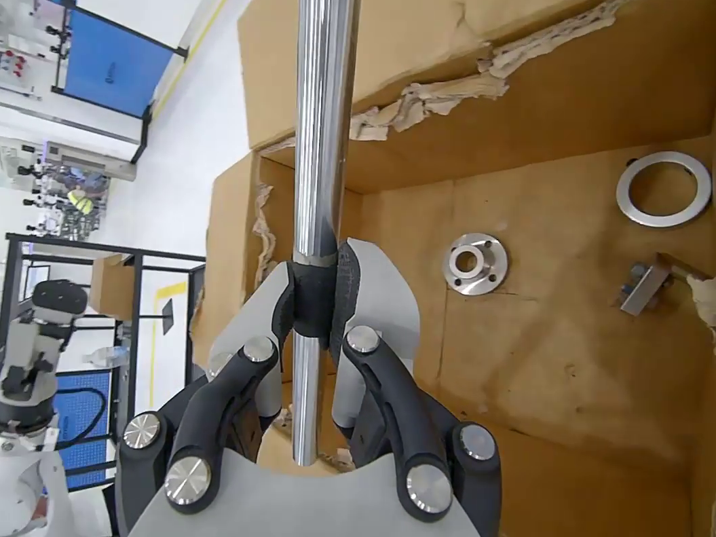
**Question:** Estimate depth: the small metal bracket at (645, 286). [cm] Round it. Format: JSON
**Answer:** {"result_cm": 19}

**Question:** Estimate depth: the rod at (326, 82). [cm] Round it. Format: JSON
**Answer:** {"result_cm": 8}

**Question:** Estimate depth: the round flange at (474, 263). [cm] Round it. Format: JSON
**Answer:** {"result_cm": 29}

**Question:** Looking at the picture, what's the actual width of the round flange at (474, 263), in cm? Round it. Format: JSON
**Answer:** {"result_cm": 5}

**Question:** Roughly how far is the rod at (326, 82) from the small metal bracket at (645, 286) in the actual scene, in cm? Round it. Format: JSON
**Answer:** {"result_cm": 25}

